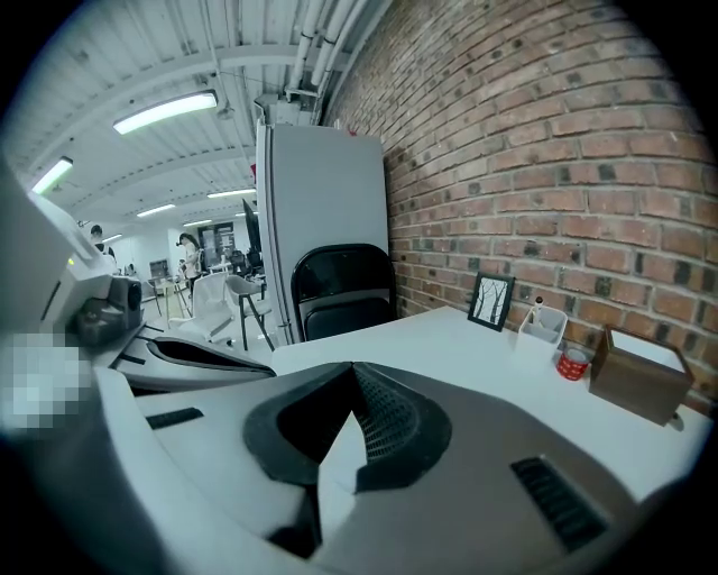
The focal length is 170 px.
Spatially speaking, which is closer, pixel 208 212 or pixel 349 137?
pixel 349 137

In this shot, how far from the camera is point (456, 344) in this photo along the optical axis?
0.37m

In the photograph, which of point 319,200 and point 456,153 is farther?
point 319,200

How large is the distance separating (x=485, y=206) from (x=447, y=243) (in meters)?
0.19

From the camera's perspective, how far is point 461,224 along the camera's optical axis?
492mm

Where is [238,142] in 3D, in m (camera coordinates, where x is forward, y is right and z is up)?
(1.986, -2.000, 2.357)

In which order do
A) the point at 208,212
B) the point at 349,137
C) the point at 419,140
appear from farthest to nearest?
1. the point at 208,212
2. the point at 349,137
3. the point at 419,140

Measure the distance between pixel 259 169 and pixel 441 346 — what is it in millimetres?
821

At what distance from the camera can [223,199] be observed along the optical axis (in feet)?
10.03

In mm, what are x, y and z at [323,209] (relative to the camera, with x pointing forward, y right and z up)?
(636, -137, 292)

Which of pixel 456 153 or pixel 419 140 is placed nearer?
pixel 456 153

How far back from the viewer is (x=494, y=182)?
1.169 ft

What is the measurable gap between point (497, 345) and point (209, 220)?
487.2 cm

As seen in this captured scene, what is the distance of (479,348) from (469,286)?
0.23 m

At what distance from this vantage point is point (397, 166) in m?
0.71

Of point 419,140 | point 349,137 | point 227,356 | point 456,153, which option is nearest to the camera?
point 227,356

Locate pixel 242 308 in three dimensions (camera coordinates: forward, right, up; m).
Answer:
(1.429, -1.097, -0.242)

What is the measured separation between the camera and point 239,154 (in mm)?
2172

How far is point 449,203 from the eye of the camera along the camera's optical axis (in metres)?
0.52

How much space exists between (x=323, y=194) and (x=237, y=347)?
1834mm

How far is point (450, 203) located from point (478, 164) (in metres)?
0.16

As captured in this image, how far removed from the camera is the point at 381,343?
41.3 centimetres

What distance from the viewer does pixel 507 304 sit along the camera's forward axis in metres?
0.37
